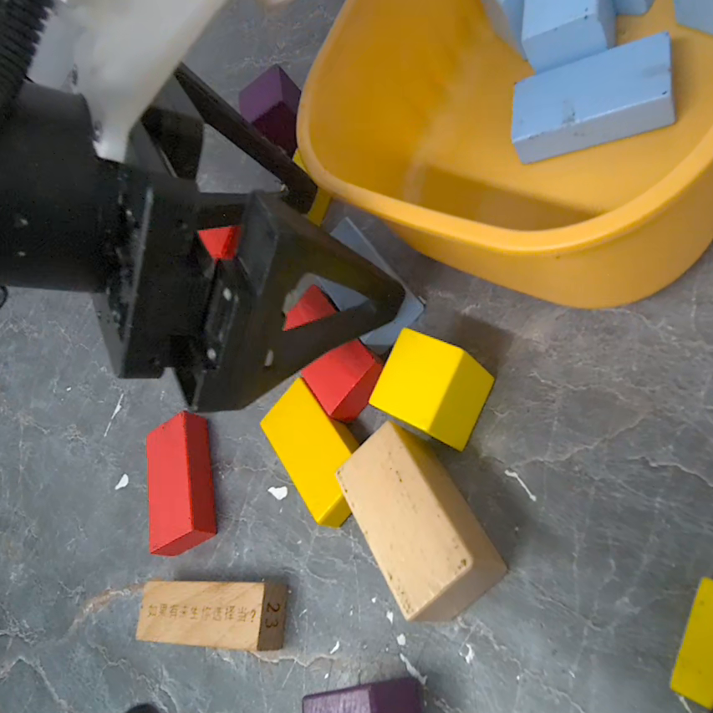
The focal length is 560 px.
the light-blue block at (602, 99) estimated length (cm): 6.0
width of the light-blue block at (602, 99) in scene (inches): 1.3
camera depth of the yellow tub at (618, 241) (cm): 15.1
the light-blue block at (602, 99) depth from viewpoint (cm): 21.1
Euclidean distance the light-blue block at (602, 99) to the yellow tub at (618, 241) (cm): 9.0
